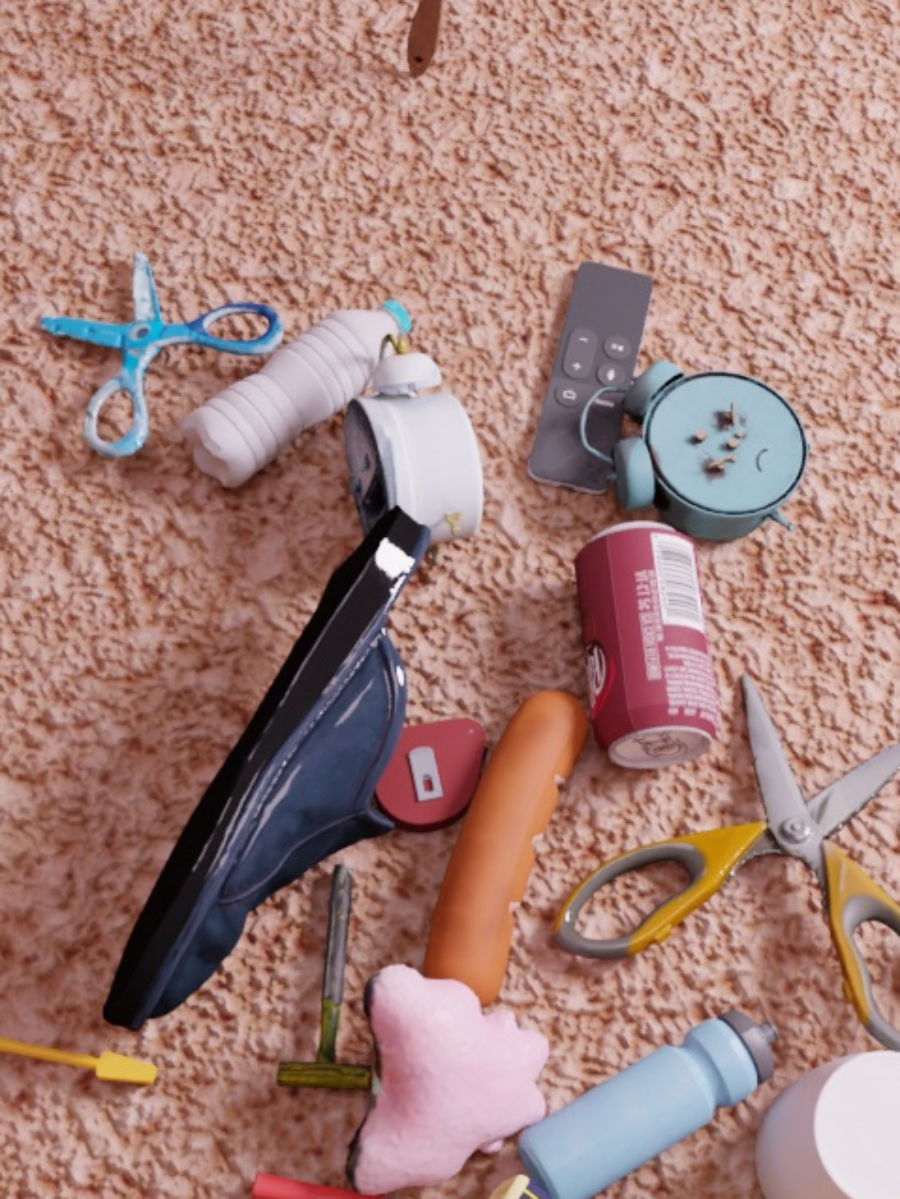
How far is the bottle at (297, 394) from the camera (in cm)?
90.8
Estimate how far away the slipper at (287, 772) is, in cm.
79.0
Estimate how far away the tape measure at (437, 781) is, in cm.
84.4
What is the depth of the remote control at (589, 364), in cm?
95.8
